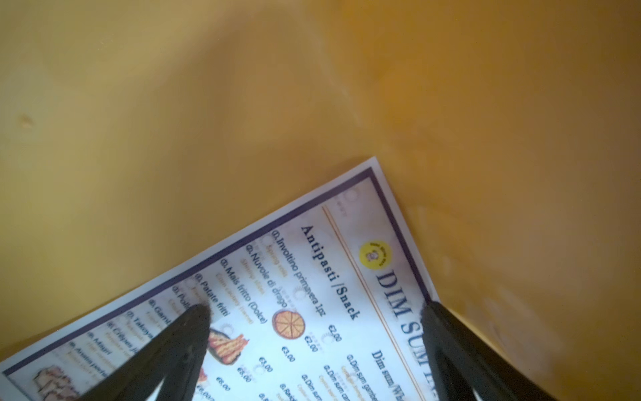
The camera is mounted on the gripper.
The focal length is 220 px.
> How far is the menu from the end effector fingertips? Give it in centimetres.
1.3 centimetres
